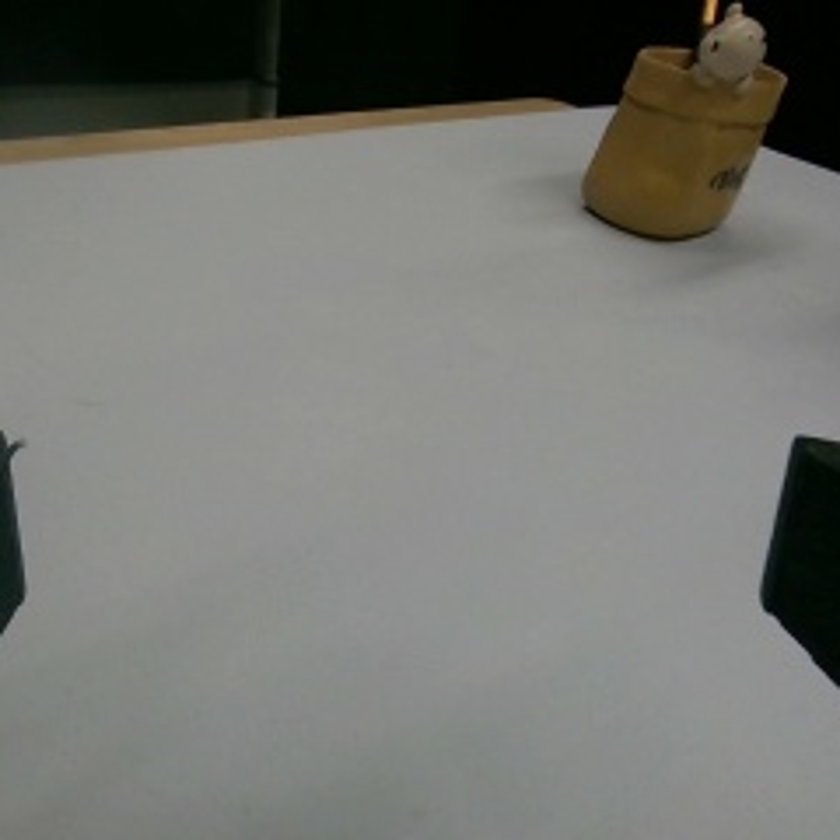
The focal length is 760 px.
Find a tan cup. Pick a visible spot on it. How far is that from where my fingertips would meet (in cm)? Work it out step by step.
Where the fingertips would meet: pixel (385, 464), depth ~ 11.2 cm
Tan cup: pixel (684, 134), depth ~ 35.5 cm
Forward = object depth - fingertip depth = 35.5 - 11.2 = 24.3 cm
Right of the fingertips ~ 16.4 cm
Down from the fingertips ~ -14.1 cm
Total distance = sqrt(forward**2 + right**2 + down**2) = sqrt(24.3**2 + 16.4**2 + (-14.1)**2) = 32.5 cm
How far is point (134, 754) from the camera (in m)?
0.14
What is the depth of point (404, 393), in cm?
25.2
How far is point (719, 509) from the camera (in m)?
0.22
